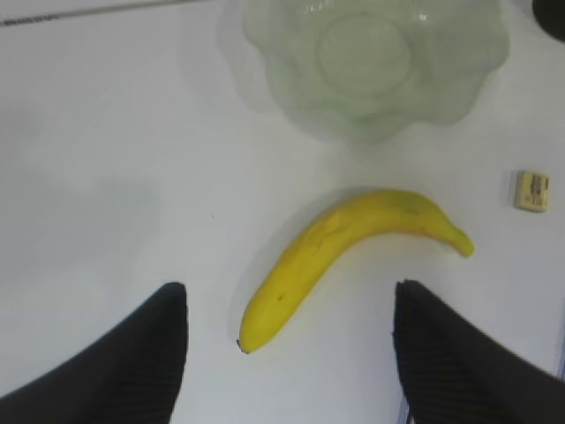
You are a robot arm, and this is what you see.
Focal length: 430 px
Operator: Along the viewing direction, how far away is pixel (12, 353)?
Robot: 34.0 centimeters
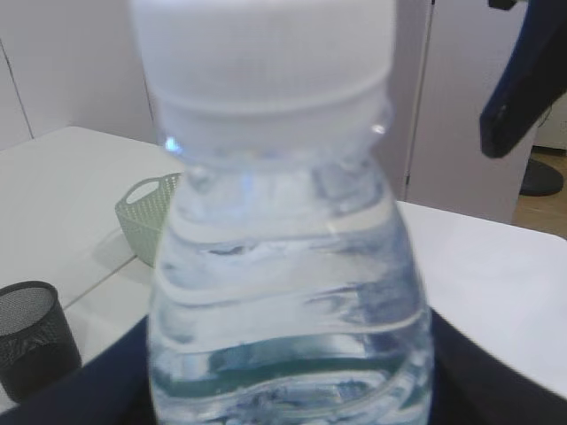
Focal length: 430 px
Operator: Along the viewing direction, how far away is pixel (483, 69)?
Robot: 161.7 centimeters
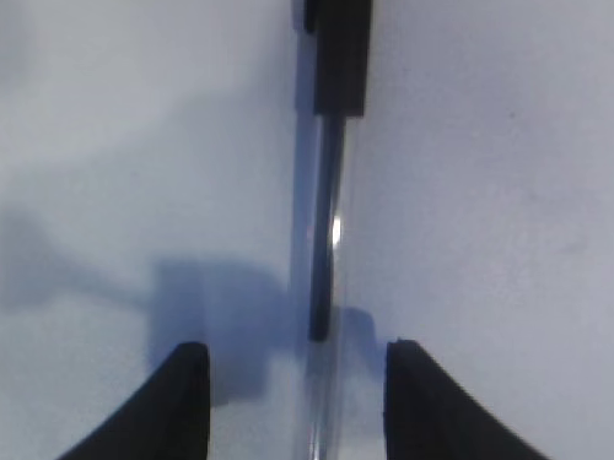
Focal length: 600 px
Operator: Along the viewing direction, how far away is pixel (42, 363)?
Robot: 12.4 centimeters
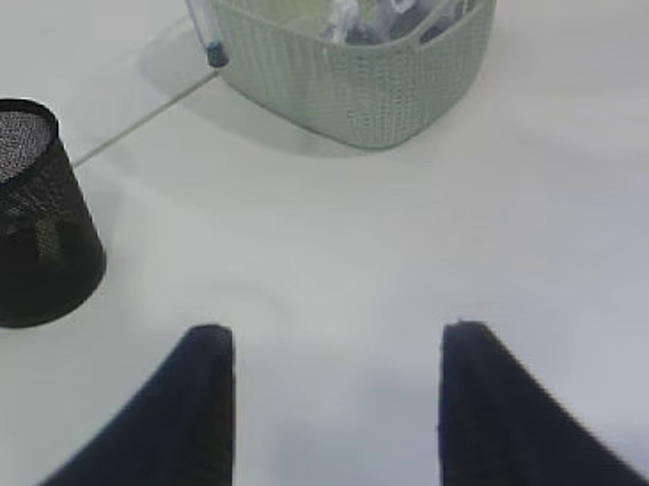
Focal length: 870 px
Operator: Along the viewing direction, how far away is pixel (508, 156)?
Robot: 56.8 centimeters
